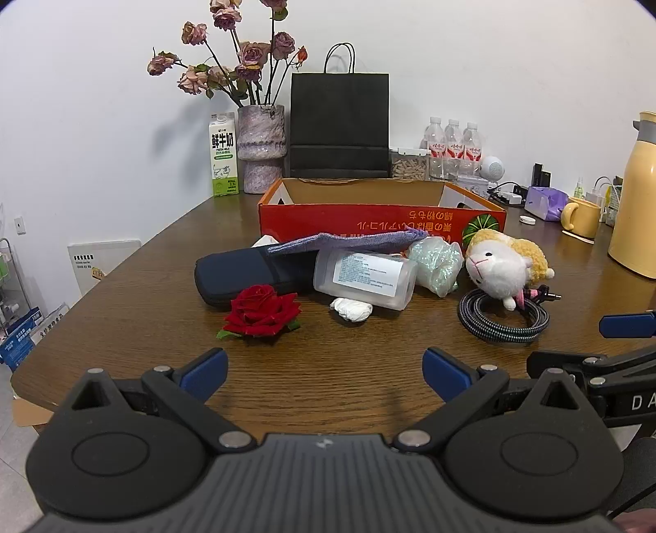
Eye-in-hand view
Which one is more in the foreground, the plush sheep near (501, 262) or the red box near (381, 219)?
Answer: the plush sheep
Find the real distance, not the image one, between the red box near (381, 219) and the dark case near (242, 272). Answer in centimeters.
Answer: 17.9 cm
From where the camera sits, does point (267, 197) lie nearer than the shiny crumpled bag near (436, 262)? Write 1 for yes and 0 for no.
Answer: 0
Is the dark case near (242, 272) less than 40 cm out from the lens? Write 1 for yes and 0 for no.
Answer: 1
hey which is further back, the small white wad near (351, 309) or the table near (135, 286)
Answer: the table
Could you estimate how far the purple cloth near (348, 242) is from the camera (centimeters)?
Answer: 26.1 cm
